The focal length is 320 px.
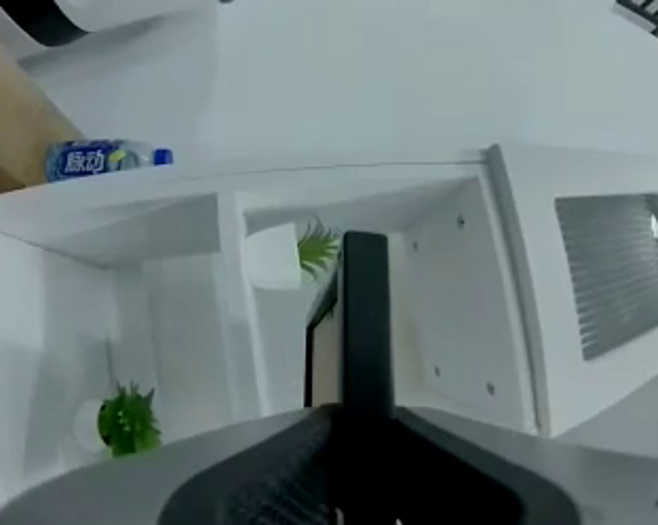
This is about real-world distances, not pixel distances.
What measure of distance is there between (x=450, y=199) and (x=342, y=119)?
433 millimetres

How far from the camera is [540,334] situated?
256mm

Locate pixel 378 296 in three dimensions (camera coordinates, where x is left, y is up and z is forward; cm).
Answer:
(-1.7, -1.2, 11.1)

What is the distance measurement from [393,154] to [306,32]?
26.53 inches

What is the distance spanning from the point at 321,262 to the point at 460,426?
23.2 cm

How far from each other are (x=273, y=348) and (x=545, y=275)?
0.42 metres

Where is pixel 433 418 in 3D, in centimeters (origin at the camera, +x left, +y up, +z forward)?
(-3.4, -5.2, 9.6)

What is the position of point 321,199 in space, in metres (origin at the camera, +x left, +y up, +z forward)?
(0.008, 0.061, 0.305)

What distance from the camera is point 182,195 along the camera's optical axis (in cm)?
25.0

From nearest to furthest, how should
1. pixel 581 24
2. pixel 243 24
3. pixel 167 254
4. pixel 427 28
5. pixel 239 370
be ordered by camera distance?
pixel 239 370
pixel 167 254
pixel 243 24
pixel 427 28
pixel 581 24

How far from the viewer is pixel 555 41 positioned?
906 millimetres

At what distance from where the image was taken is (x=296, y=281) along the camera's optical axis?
30.0cm

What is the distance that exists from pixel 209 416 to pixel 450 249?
0.47 m

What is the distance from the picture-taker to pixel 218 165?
0.841 ft

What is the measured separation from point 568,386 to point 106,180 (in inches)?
18.30

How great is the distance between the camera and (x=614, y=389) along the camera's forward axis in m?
0.26

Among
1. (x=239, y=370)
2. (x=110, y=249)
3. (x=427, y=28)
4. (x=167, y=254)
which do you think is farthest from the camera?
(x=427, y=28)

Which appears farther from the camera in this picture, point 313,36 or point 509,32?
point 509,32

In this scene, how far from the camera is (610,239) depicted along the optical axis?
299mm

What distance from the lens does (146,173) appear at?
0.25m

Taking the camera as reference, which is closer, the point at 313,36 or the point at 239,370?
the point at 239,370

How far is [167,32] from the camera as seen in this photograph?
652 millimetres

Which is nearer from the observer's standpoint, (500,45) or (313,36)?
(313,36)
